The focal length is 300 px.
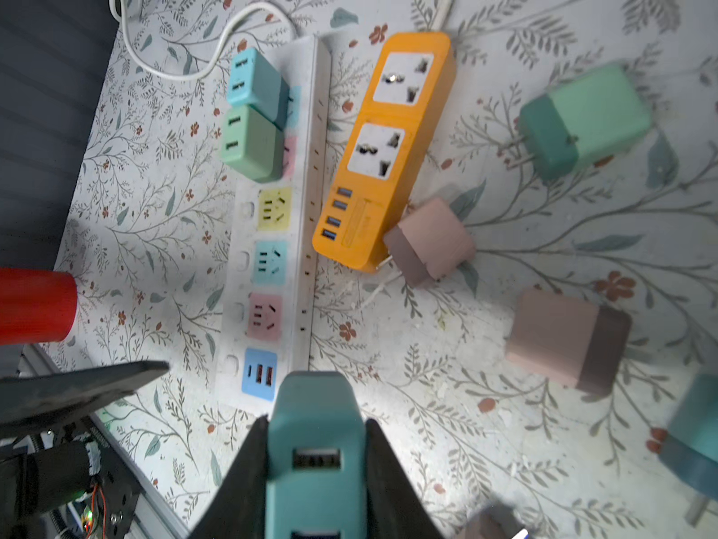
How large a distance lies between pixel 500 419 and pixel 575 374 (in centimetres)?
5.4

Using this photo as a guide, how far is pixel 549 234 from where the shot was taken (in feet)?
0.66

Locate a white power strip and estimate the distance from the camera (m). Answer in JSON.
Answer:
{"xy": [309, 187], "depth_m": 0.244}

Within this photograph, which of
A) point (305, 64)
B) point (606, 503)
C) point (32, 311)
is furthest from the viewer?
point (32, 311)

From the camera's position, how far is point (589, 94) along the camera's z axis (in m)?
0.18

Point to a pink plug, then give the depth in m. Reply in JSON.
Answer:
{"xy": [429, 243], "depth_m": 0.200}

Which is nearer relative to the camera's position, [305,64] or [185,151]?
[305,64]

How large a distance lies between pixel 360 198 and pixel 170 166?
0.29 m

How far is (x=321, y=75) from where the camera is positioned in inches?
10.17

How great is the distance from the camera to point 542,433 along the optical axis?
0.19 meters

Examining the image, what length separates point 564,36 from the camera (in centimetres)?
21.0

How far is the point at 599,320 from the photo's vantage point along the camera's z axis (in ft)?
0.54

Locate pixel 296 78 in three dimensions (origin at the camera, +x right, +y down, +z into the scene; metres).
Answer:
(-0.056, -0.154, 0.254)

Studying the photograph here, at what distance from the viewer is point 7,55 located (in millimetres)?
376

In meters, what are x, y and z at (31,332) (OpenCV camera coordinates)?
(-0.471, 0.085, 0.377)

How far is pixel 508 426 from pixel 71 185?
70.3cm

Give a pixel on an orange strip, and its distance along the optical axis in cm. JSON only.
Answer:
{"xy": [393, 139], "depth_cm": 21.6}

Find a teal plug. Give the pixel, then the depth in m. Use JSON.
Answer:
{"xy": [315, 466], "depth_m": 0.078}

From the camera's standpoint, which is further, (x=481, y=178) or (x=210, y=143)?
(x=210, y=143)

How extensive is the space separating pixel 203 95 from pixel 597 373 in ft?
1.42

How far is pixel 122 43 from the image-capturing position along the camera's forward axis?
1.467 ft

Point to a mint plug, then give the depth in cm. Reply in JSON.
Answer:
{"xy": [245, 139], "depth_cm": 20.8}
